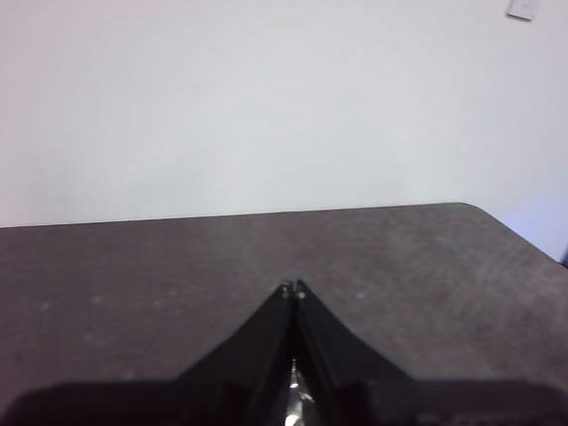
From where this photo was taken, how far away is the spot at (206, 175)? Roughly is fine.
Close to 33 inches.
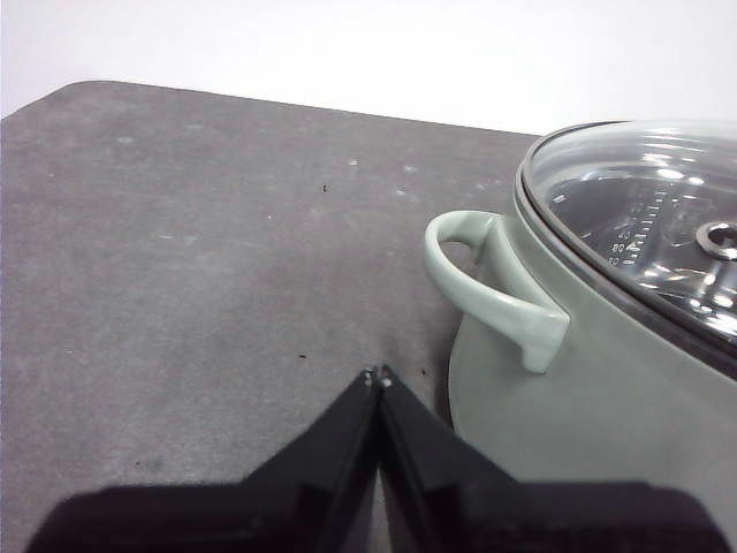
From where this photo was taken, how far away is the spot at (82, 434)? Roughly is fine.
Close to 10 inches.
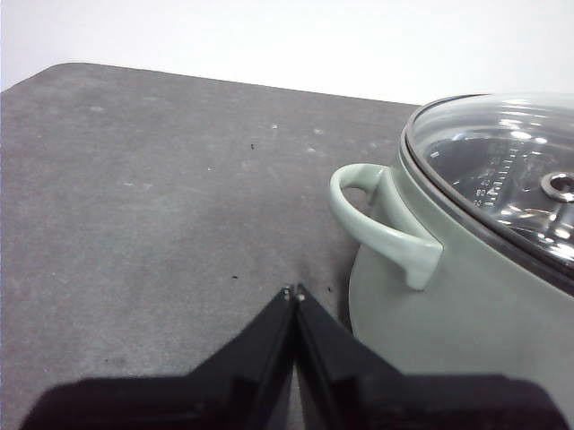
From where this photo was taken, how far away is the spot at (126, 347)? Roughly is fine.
Close to 10 inches.
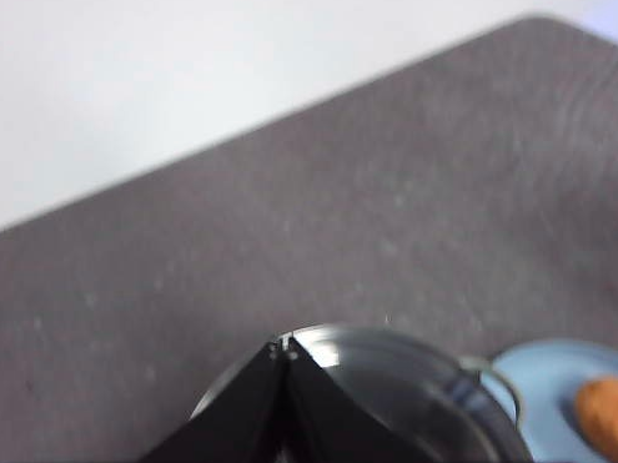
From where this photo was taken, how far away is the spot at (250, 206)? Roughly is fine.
Close to 31 inches.
